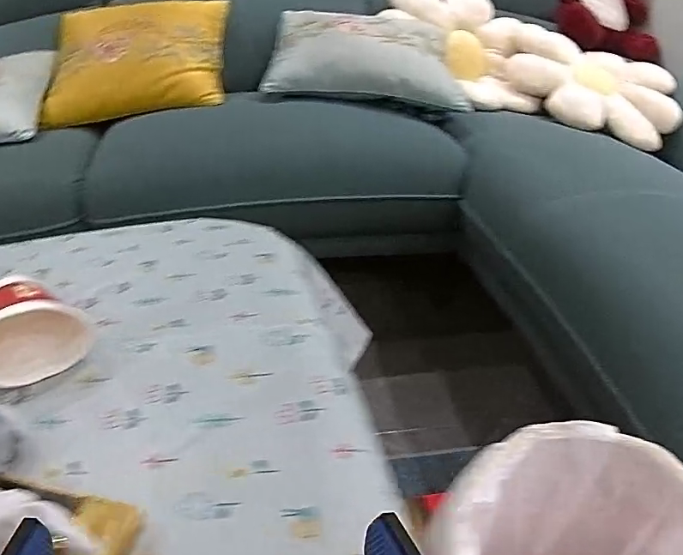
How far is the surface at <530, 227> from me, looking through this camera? Approximately 0.79 metres.
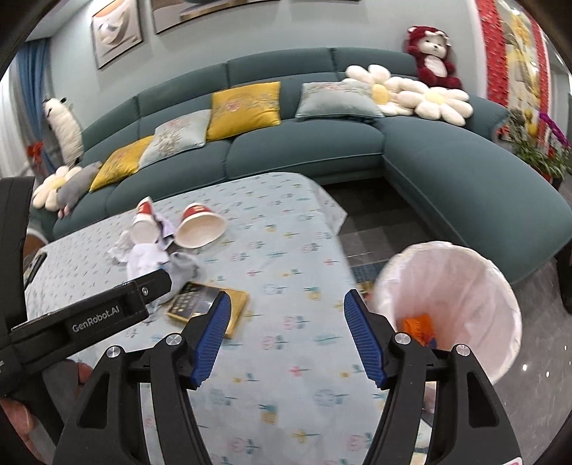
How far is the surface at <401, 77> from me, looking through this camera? Approximately 1.12 metres.
